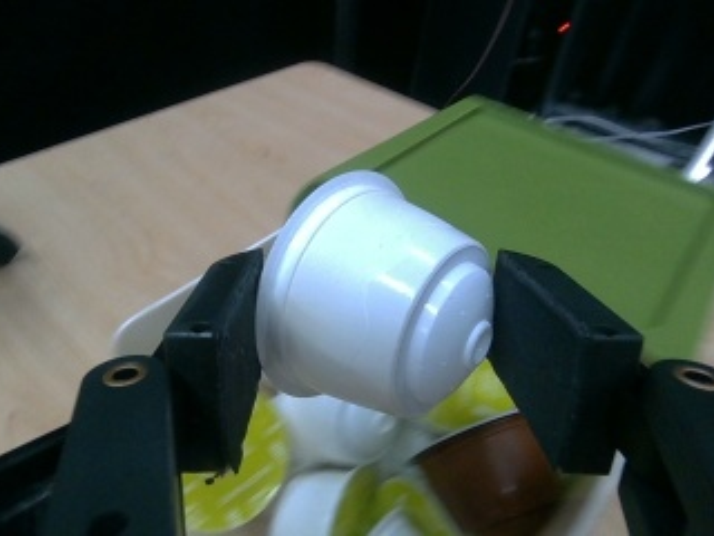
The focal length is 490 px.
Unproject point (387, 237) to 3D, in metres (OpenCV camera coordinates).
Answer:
(0.005, -0.005, 0.089)

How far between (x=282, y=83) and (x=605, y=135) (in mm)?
1675

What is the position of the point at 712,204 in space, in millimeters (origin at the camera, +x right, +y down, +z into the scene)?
(153, -27, 217)

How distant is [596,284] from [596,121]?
2068 millimetres

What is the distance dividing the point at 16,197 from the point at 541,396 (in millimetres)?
431

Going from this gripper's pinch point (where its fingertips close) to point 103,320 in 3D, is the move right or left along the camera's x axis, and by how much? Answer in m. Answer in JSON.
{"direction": "left", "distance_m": 0.160}

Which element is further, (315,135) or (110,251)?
(315,135)

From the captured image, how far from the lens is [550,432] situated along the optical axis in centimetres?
8.1

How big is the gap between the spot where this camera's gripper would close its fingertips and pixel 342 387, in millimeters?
27

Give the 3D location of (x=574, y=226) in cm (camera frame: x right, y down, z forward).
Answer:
(8.6, -1.6, 19.7)

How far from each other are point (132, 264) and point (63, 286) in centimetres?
4.6

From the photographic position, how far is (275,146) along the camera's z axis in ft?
1.54

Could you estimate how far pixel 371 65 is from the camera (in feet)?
5.19

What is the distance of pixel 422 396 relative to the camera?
0.291ft

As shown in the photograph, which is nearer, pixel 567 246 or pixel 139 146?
pixel 567 246

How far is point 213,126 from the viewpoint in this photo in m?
0.49

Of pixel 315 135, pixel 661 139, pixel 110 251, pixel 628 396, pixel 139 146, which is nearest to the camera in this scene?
pixel 628 396

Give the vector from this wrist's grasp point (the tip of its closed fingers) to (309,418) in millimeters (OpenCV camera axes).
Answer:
(-21, 50, 73)

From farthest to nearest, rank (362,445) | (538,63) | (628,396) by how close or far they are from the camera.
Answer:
(538,63), (362,445), (628,396)

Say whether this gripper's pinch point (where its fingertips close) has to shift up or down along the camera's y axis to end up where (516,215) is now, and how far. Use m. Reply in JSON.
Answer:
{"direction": "up", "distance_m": 0.030}

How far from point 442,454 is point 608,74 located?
212.5cm

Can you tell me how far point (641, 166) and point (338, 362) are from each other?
0.21 m

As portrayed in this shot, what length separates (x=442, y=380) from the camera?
0.09 m

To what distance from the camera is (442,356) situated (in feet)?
0.29

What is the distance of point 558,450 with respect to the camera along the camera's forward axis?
7.8cm

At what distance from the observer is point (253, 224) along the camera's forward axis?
376 mm
